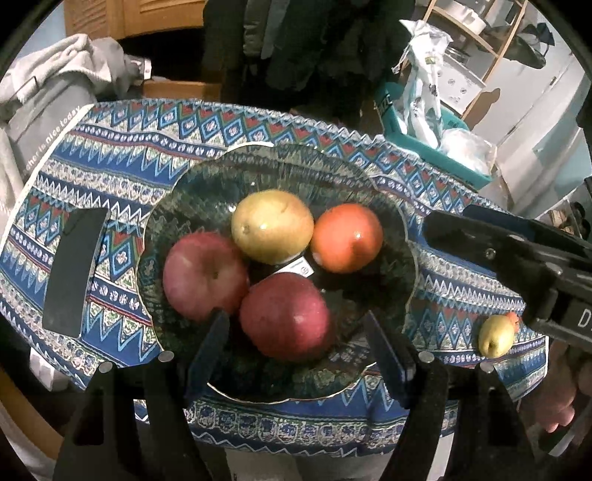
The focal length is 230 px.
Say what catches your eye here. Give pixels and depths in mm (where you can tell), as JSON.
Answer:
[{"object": "black phone", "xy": [75, 273]}, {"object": "small yellow pear", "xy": [496, 336]}, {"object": "dark glass plate", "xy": [390, 230]}, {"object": "orange", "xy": [347, 237], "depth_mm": 179}]

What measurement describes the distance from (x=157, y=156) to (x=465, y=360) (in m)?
0.493

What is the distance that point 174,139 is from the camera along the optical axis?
0.848 ft

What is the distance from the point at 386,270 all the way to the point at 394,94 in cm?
53.0

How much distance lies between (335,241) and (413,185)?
201mm

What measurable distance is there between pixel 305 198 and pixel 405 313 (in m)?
0.150

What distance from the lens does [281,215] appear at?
0.552ft

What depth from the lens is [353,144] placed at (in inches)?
12.15

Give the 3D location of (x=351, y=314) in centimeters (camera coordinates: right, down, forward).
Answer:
(5.2, 7.0, 20.5)

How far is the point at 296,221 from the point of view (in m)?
0.174

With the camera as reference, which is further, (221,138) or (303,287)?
(221,138)

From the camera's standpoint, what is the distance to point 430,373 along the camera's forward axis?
6.0 cm

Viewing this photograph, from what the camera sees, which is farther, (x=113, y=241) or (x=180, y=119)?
(x=180, y=119)

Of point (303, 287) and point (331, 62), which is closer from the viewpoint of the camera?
point (303, 287)

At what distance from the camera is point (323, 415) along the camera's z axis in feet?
0.515

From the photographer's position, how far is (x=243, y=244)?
0.553ft

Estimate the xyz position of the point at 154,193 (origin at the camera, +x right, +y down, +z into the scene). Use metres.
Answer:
(-0.170, -0.058, 0.234)

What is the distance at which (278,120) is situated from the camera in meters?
0.295
